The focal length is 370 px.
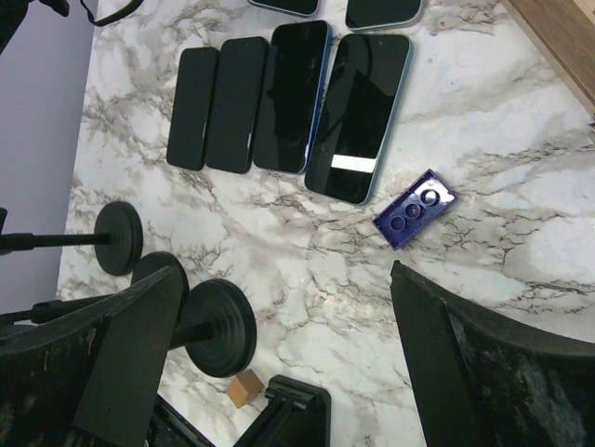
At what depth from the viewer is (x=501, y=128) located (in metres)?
0.267

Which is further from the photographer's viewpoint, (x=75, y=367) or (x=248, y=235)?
(x=248, y=235)

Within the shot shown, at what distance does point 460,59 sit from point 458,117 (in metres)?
0.046

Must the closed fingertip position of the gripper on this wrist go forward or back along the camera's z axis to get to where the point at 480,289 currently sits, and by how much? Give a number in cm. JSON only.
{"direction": "forward", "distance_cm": 12.5}

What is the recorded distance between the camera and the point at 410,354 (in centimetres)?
12.3

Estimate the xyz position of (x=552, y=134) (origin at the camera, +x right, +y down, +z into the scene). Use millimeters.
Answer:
(174, -63, 249)

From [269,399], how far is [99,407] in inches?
12.64

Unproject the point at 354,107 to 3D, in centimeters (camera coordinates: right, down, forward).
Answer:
(4.9, -10.4, 32.3)

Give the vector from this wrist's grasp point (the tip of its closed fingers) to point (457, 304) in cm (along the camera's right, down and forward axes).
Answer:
(4.9, 0.2, -5.0)

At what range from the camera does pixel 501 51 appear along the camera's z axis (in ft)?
0.875

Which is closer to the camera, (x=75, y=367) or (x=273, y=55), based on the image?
(x=75, y=367)

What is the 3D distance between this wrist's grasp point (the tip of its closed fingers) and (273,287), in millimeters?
242

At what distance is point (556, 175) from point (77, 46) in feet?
2.431

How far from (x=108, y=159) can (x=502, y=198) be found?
21.88 inches

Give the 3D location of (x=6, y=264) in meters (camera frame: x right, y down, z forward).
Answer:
(-0.520, 0.070, 0.638)

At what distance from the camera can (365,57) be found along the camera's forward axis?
31.7 centimetres

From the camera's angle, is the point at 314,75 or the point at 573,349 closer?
the point at 573,349

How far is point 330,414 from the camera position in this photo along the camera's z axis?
34.4 cm

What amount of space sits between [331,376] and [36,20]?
2.286 ft

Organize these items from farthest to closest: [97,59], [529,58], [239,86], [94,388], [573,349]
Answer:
[97,59] > [239,86] > [529,58] > [94,388] > [573,349]

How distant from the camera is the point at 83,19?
24.81 inches

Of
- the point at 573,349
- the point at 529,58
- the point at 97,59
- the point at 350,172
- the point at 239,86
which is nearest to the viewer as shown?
the point at 573,349

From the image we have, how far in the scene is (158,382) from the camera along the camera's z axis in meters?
0.124

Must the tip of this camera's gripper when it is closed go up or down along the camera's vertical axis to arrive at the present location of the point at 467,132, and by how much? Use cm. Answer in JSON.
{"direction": "up", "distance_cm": 9.1}

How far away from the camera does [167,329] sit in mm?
133

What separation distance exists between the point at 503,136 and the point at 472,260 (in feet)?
0.309

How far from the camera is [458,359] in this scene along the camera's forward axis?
0.282 feet
